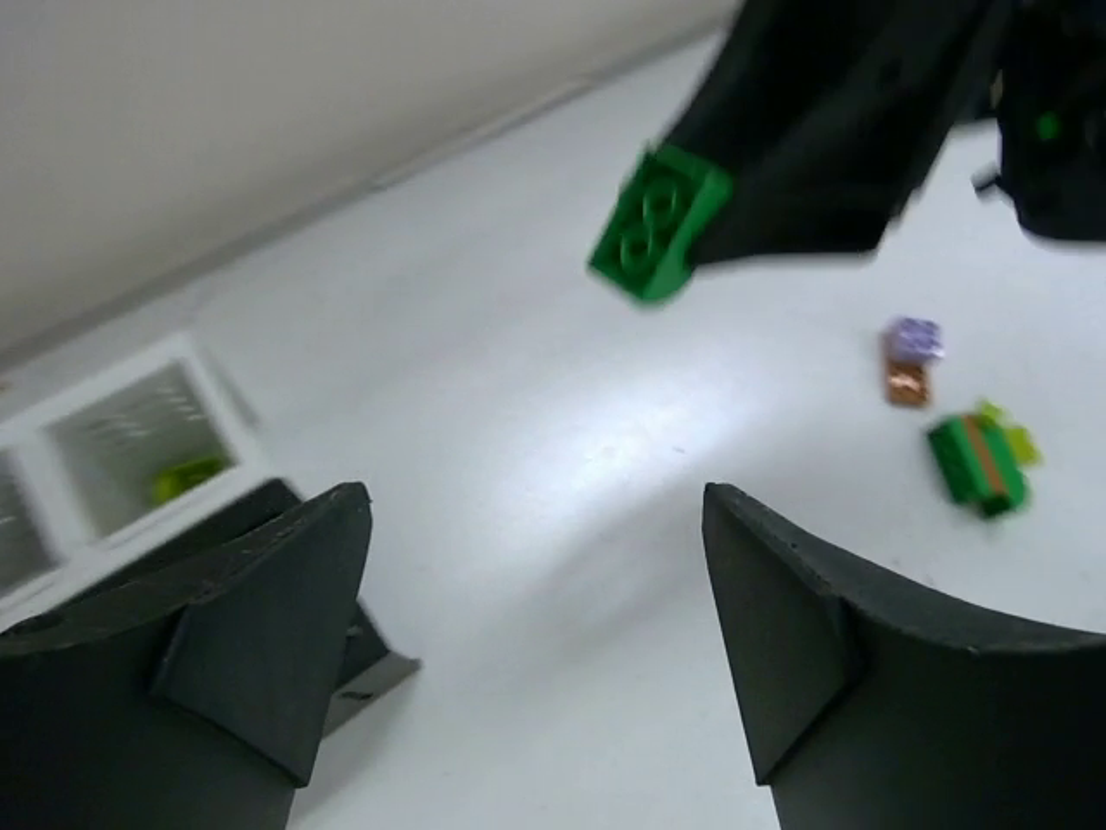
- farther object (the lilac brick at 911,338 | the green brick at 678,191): the lilac brick
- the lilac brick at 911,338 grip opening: 4 centimeters
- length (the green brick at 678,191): 5 centimeters
